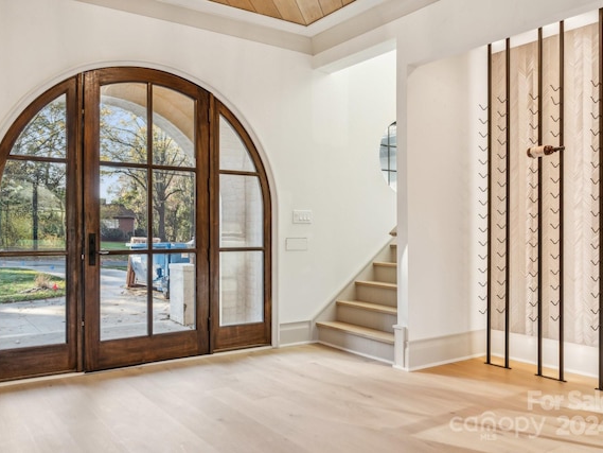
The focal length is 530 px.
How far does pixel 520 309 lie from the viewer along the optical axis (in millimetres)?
4325

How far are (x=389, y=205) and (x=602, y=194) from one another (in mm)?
2367

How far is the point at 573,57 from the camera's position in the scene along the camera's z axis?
3954mm

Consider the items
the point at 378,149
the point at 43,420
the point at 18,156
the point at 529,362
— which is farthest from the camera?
the point at 378,149

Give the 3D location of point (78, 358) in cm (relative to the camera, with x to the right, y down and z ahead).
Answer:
(-161, 95, 379)

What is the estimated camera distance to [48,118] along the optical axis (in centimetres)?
370

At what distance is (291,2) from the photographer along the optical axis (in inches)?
175

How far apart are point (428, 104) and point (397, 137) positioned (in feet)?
1.25

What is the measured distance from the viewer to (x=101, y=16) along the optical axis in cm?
388

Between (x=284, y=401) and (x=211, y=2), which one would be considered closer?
(x=284, y=401)

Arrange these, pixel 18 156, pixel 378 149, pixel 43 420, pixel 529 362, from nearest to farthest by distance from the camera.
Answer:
pixel 43 420 → pixel 18 156 → pixel 529 362 → pixel 378 149

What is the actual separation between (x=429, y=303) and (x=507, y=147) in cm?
135

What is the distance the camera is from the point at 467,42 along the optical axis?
3651mm

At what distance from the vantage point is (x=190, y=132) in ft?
14.1

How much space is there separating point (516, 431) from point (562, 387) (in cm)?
98

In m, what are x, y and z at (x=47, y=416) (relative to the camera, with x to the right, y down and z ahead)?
(-1.45, 1.08, 2.99)

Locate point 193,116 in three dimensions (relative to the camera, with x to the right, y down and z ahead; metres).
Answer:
(-0.89, -0.90, 4.32)

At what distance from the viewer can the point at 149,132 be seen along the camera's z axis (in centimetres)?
408

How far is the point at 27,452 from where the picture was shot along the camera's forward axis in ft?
8.32

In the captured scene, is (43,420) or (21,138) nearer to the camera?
(43,420)

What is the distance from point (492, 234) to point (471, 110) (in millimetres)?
1074

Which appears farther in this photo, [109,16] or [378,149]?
[378,149]

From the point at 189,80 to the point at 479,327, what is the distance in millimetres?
3199
